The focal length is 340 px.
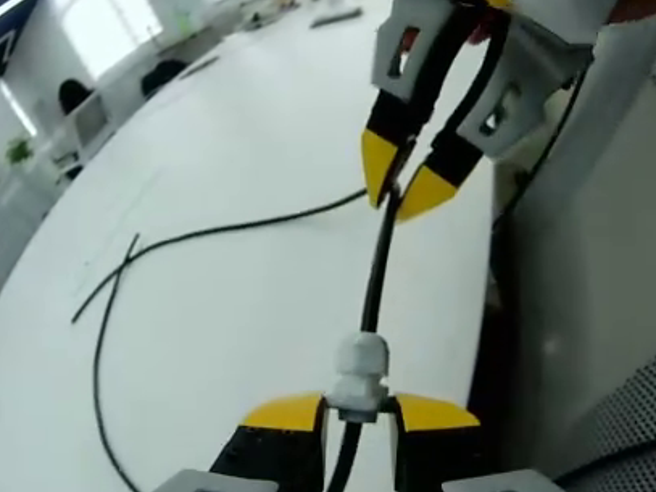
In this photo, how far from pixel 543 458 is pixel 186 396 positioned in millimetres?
284

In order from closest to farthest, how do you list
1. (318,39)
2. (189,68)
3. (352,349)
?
(352,349) < (318,39) < (189,68)

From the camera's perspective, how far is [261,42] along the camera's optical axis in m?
1.00

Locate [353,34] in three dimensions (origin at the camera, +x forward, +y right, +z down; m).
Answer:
(0.726, 0.054, -0.521)

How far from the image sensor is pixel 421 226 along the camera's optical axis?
29.2 centimetres

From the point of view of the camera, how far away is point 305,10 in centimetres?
118.8

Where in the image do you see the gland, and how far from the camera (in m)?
[360,375], 0.112 m

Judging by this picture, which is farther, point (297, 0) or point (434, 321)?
point (297, 0)

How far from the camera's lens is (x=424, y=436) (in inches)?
2.97

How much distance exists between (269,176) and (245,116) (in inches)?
9.18

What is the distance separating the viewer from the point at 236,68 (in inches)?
34.24

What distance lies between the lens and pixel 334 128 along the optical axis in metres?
0.45

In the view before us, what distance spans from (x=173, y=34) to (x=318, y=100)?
2.62 metres

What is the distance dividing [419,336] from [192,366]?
20.4 cm

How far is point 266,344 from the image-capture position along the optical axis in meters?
0.27

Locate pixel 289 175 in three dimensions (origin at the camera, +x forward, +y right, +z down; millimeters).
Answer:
(412, -48, -87)

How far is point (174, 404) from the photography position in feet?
0.87

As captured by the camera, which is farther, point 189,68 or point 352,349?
point 189,68
